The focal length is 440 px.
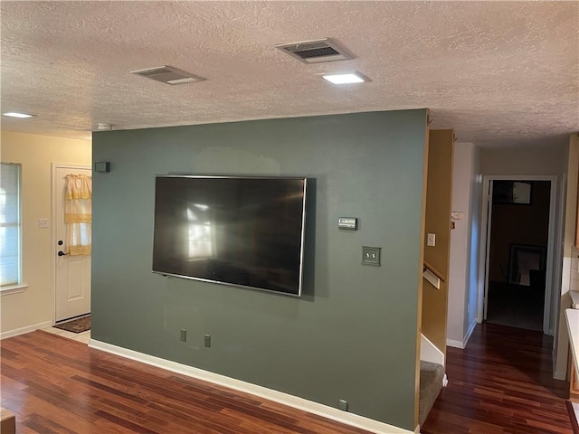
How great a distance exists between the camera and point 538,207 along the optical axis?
8344mm

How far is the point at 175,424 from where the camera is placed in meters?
3.35

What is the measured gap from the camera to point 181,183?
4078 mm

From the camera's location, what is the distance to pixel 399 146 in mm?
3152

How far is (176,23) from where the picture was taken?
1592 millimetres

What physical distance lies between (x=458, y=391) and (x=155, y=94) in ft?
11.7

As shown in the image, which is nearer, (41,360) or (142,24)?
(142,24)

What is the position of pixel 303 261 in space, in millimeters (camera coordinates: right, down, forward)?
(112, 358, 3516)

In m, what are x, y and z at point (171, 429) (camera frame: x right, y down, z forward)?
(-0.88, 1.59, 3.29)

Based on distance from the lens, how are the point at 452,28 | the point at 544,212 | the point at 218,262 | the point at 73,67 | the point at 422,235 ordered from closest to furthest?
the point at 452,28
the point at 73,67
the point at 422,235
the point at 218,262
the point at 544,212

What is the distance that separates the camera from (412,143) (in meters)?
3.11

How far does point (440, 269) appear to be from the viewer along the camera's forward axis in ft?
13.9

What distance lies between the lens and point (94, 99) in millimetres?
3035

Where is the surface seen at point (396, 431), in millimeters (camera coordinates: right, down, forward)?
(788, 1580, 3232)

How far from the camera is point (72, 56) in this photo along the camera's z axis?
2.04 metres

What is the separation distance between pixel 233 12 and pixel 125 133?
3.46 metres

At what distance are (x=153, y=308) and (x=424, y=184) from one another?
2.91 metres

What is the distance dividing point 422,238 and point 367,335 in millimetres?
850

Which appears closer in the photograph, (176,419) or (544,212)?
(176,419)

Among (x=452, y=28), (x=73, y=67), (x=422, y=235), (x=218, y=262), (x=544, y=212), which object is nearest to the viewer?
(x=452, y=28)

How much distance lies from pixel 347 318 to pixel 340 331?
12 cm

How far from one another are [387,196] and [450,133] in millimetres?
1259
